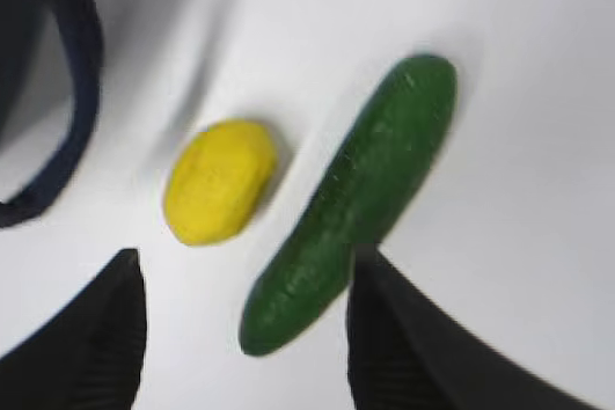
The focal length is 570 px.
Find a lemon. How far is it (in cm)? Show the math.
Position in the image: (219, 182)
Opposite edges: (184, 242), (252, 120)
Apparent size = sqrt((252 - 184)**2 + (242 - 120)**2) = 140 px
True size ~ 6.8 cm
Depth = focal length * true size / apparent size = 570 * 6.8 / 140 = 27.7 cm
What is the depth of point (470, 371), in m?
0.074
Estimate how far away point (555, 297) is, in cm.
27.1
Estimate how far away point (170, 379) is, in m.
0.330
